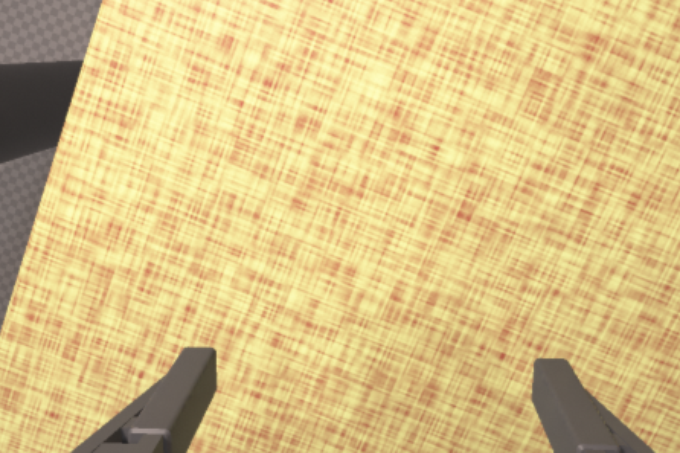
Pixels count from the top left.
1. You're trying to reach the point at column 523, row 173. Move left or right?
right
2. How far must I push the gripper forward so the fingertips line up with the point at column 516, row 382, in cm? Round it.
9
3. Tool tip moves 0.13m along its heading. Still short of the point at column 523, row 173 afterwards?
Nope.
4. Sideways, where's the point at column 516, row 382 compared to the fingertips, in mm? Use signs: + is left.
-48
